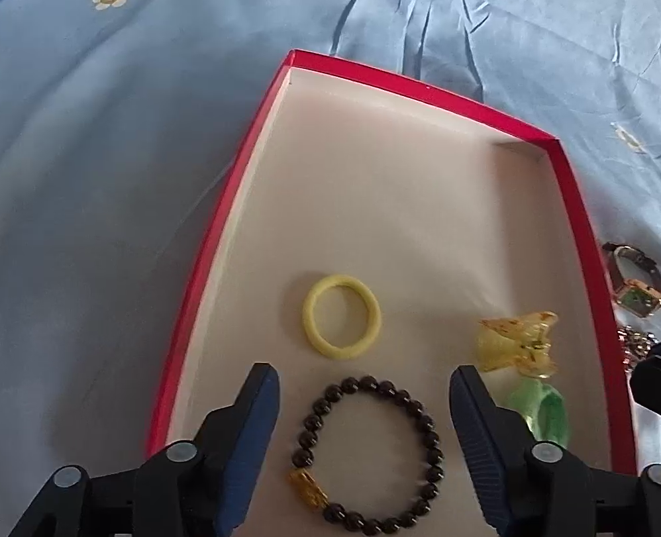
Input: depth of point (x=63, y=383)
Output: 5.5 inches
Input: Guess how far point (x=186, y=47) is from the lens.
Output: 11.7 inches
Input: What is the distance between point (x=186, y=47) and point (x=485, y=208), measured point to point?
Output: 10.8 inches
